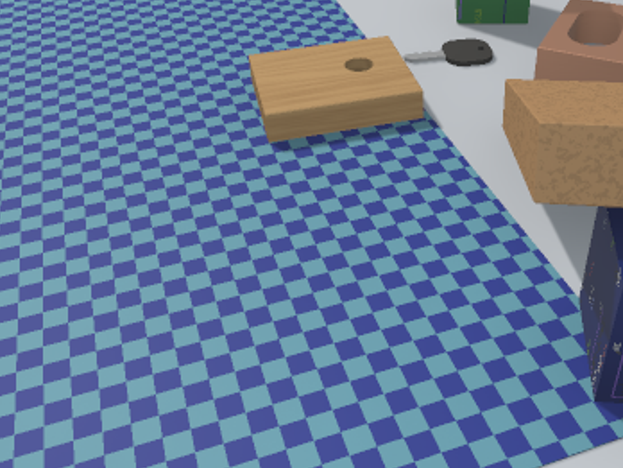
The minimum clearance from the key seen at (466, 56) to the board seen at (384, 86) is 0.8 cm.
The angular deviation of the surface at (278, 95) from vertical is 90°.
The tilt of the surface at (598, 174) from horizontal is 66°.
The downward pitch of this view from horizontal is 40°.
